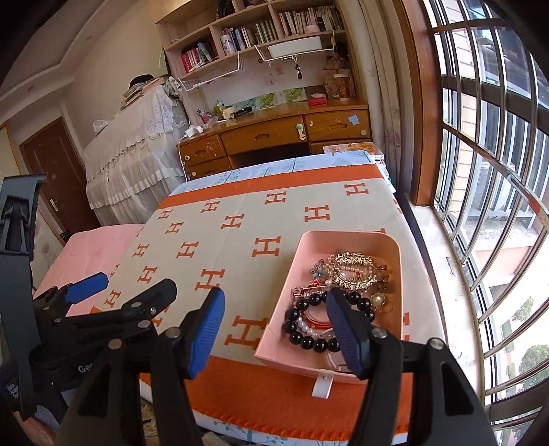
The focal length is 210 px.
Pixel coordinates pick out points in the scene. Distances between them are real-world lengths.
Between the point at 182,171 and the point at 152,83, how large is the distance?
77.9cm

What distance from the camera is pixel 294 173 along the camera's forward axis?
20.65 inches

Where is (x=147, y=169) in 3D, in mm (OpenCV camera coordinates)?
(-915, -475, 1244)

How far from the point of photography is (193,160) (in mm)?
1232

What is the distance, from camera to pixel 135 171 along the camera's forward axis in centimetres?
127.7

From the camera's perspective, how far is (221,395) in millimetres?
183

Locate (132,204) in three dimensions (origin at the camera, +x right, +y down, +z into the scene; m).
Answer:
(-1.214, -0.268, 1.471)

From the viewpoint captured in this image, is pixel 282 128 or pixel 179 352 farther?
pixel 282 128

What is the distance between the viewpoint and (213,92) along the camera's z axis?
1.35 metres

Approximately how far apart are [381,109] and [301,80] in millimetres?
721

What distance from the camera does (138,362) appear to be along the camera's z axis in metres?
0.06

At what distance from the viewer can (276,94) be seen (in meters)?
1.31

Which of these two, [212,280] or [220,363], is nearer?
[220,363]

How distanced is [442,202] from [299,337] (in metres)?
0.91

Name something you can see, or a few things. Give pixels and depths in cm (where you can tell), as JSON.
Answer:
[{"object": "black bead bracelet", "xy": [309, 341]}, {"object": "pink open box", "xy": [309, 245], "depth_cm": 28.8}, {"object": "gold rhinestone hair clip", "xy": [353, 271], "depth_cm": 26.0}, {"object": "barred window", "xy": [487, 172]}, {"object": "orange-and-cream H-pattern blanket", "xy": [240, 240], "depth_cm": 37.8}]

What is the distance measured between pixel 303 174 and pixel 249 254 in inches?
10.60

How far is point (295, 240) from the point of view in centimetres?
34.2

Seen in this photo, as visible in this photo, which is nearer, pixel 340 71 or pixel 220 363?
pixel 220 363
